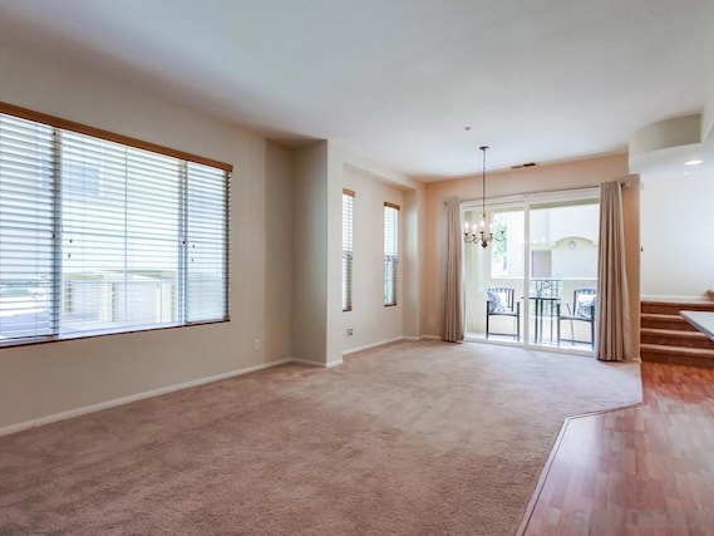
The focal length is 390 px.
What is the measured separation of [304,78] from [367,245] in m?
3.24

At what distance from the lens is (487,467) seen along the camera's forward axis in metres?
2.45

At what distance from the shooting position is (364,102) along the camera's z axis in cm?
390

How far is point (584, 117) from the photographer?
415 centimetres

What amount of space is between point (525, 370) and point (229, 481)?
3.85 meters

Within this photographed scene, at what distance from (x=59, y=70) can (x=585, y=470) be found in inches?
194

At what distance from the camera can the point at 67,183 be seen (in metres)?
3.29

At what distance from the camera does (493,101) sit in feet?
12.4

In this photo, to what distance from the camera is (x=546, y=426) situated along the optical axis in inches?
123

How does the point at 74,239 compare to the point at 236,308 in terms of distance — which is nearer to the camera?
the point at 74,239

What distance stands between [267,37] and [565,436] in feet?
12.1

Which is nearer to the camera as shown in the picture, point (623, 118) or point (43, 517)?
point (43, 517)

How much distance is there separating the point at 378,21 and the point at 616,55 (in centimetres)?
188

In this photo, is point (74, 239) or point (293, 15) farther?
point (74, 239)

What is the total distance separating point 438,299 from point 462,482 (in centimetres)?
495

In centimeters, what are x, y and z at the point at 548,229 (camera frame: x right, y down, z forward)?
(324, -66, 653)

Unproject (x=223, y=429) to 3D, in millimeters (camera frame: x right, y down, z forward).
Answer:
(-1030, 1256, 3035)

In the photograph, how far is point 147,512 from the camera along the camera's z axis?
1.99m

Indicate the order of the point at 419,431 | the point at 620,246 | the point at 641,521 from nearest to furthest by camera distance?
the point at 641,521 < the point at 419,431 < the point at 620,246

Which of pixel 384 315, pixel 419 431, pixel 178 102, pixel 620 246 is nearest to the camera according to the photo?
pixel 419 431

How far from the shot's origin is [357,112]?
4.16 m

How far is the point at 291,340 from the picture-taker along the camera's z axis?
5.37 metres

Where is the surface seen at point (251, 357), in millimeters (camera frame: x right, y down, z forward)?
(-1299, 1101, 4828)
